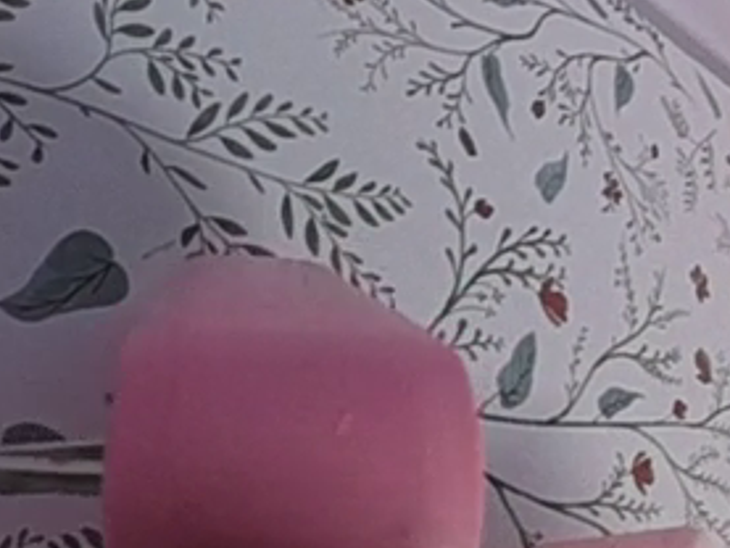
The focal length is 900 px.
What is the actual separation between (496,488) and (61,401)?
136 mm

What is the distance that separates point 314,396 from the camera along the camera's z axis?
0.237 ft

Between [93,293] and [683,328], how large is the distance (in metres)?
0.26

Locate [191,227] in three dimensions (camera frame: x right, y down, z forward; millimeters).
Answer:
(-42, -11, 216)

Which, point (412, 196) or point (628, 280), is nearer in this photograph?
point (412, 196)

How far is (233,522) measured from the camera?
69mm

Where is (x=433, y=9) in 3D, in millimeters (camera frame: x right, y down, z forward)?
(25, -94, 309)

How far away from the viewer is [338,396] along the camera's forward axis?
0.07m

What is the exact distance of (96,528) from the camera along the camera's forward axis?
179 millimetres

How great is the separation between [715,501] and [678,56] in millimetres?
231

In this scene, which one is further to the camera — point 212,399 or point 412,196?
point 412,196

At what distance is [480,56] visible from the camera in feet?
1.05

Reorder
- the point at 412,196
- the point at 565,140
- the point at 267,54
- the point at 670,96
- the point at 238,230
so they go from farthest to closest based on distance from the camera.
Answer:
the point at 670,96, the point at 565,140, the point at 412,196, the point at 267,54, the point at 238,230

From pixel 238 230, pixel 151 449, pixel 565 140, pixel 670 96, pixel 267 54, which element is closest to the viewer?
pixel 151 449

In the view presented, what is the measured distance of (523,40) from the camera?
0.34 m

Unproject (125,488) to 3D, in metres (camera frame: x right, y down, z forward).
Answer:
(-0.019, 0.017, 0.069)

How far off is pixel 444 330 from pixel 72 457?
0.12 m

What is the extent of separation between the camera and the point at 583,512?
288 millimetres

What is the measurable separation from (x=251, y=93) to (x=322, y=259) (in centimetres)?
5.0

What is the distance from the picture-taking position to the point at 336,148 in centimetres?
25.7

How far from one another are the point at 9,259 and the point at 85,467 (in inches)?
1.87

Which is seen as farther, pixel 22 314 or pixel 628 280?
pixel 628 280

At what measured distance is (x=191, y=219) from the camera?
21.7cm
